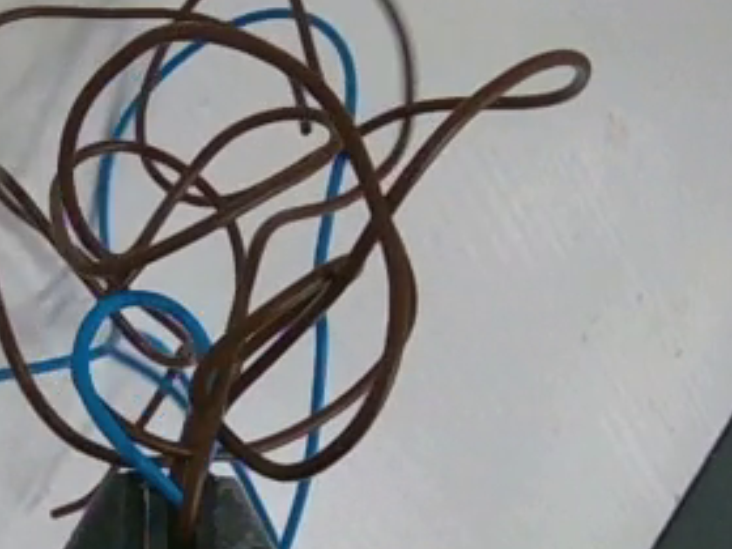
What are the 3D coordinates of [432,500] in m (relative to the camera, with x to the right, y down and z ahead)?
(0.016, 0.057, 0.285)

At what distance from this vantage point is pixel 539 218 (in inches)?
11.93

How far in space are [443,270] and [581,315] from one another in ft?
0.19

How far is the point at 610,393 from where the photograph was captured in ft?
1.10

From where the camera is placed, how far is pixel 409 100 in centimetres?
26.6

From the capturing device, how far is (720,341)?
0.37 metres

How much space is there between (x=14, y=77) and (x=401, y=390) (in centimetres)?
12.1

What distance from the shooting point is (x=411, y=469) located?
0.28m

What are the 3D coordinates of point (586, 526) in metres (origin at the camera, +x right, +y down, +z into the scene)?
(0.062, 0.073, 0.333)

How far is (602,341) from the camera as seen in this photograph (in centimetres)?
32.9

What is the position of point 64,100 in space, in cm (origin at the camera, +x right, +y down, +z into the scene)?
(-5.5, -3.1, 20.3)

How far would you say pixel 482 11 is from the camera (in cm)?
28.0

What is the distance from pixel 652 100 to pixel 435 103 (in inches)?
3.56

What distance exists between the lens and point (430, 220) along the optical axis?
274mm

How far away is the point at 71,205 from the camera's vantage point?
0.649 ft
